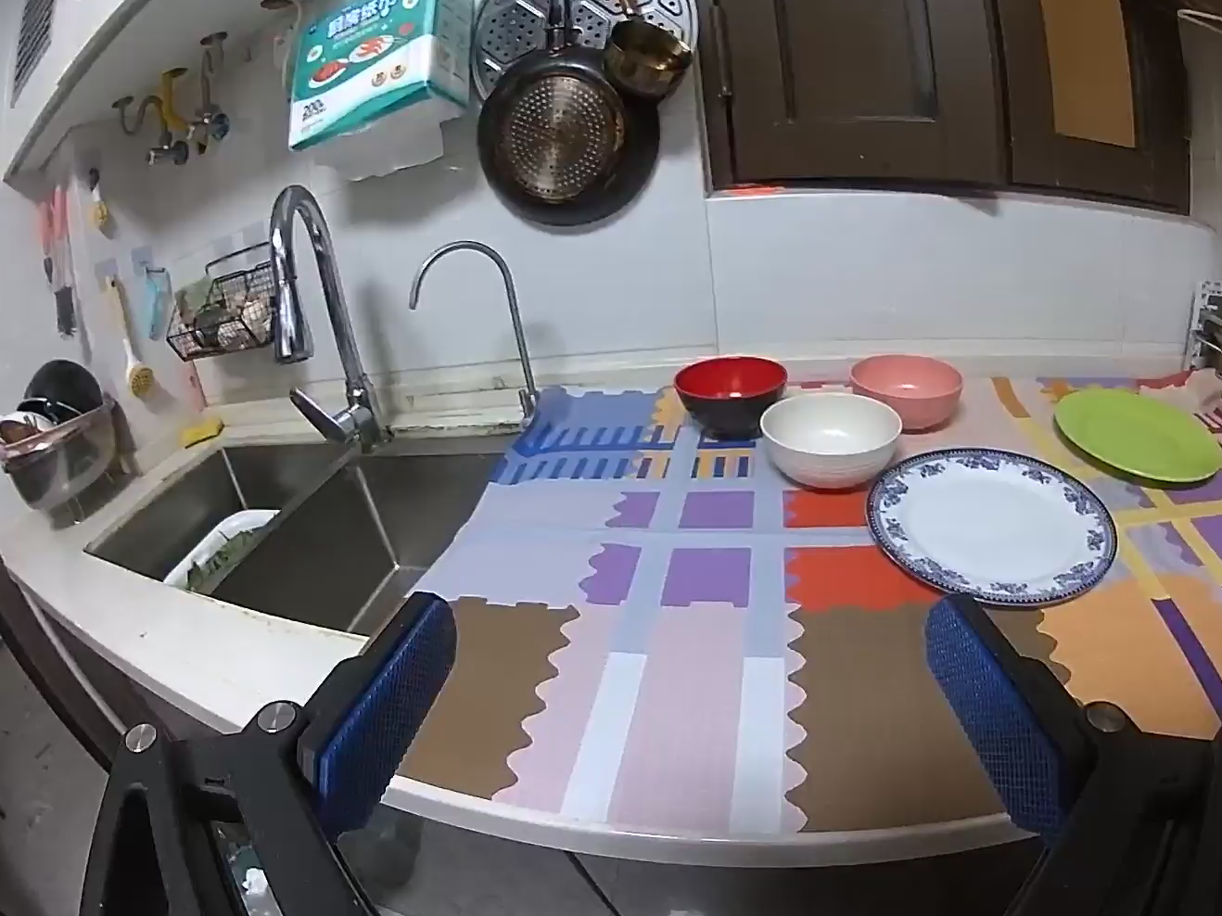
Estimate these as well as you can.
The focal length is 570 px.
the red-and-black bowl at (715,404) width estimate ... 9.5 cm
the large blue-and-white plate at (999,526) distance to camera ... 40.2 cm
measured depth of the red-and-black bowl at (715,404) ... 53.9 cm
the lime-green plate at (1138,434) z distance from camera ... 49.7 cm
